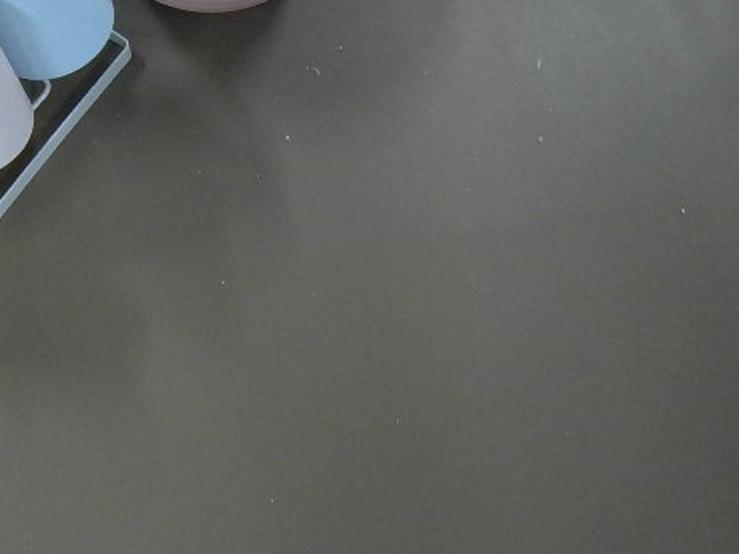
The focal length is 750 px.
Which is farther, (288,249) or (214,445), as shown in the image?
(288,249)

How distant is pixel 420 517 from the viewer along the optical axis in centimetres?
47.0

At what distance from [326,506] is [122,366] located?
0.154 m

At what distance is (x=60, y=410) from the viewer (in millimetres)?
448

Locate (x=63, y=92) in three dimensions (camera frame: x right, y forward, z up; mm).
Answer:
(-205, 489, 124)

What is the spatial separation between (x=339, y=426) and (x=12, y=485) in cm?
20.0

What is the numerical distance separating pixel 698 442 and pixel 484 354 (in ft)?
0.506

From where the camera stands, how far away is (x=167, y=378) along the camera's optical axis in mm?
463

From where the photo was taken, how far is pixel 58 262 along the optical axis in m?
0.468

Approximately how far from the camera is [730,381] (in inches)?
20.76

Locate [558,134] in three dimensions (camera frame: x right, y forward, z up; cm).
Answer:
(13.6, 54.9, 10.3)

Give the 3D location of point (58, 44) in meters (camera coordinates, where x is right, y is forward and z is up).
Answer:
(-0.166, 0.388, 0.124)

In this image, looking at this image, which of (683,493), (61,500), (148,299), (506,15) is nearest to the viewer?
(61,500)

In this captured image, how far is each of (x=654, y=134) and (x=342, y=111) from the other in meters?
0.231

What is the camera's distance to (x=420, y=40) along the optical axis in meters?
0.548

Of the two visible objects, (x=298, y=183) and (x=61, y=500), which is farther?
(x=298, y=183)

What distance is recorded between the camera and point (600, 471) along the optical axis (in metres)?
0.497

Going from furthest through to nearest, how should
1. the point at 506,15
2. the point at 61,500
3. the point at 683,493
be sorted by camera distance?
1. the point at 506,15
2. the point at 683,493
3. the point at 61,500

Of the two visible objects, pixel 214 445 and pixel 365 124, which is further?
pixel 365 124

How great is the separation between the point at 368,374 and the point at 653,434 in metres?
0.194

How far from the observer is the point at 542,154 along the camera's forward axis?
0.543 metres

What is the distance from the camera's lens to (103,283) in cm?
47.0

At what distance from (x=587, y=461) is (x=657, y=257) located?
0.153 metres
